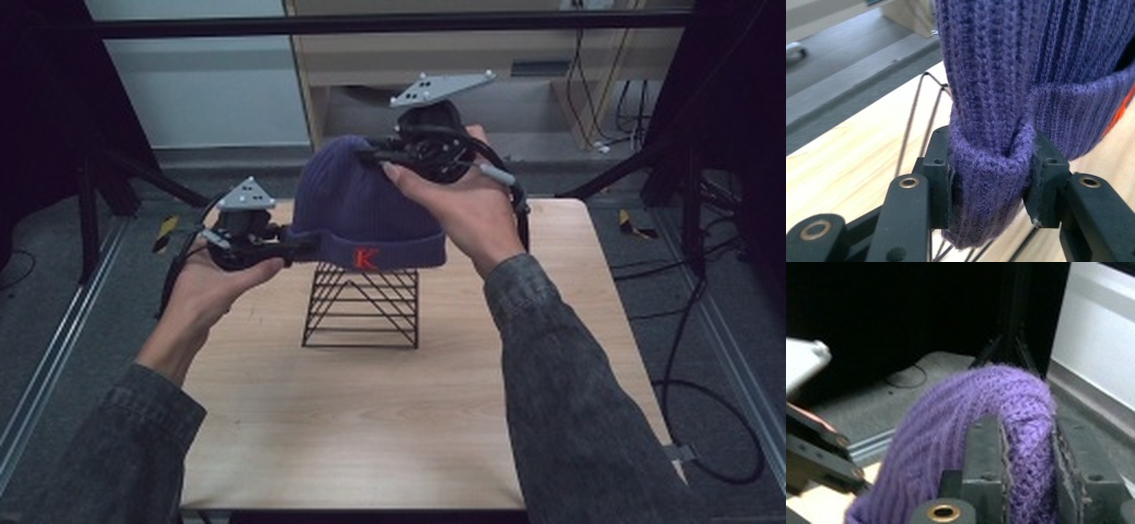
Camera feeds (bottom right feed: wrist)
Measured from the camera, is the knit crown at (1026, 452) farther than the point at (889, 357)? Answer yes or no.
no
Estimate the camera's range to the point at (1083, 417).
1.65 metres
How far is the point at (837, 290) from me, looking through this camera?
1.40 metres
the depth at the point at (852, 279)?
1.41 metres
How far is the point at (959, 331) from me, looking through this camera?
1.82 metres
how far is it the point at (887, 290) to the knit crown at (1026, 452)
1.50 metres
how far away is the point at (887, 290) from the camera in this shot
1.52 metres
